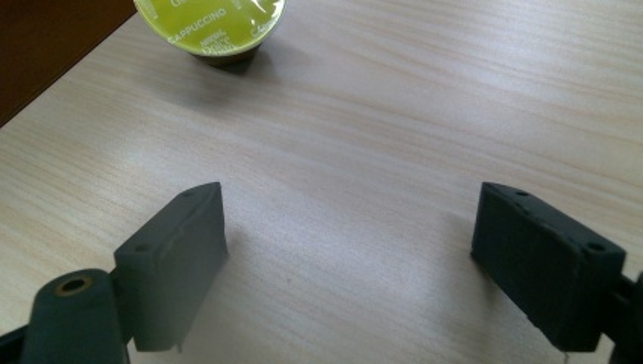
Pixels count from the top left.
**Which has more distance from the camera: pixel 472,252 or pixel 228,59? Answer in a sentence.**
Of pixel 228,59 and pixel 472,252, the more remote from the camera is pixel 228,59.

**What's the depth to pixel 425,117? Answer in a sentence.**
Looking through the camera, pixel 425,117 is about 13.2 centimetres away.

**What is the depth value of pixel 379,334? Answer in a sentence.**
In this image, the depth of pixel 379,334 is roughly 9.5 centimetres.

**I'd like the distance from the camera to pixel 59,261. Answer in a sentence.**
Pixel 59,261 sits 10.6 centimetres from the camera.

**distance from pixel 634,134 to pixel 59,261? Answer in a sentence.**
Between pixel 634,134 and pixel 59,261, the distance is 21.1 centimetres.

**What is the depth value of pixel 137,140? Answer in a sentence.**
Looking through the camera, pixel 137,140 is about 12.8 centimetres away.

**So how far away from us is pixel 634,134 in this picture? Answer in a sentence.**
Measured from the camera, pixel 634,134 is 12.6 centimetres away.

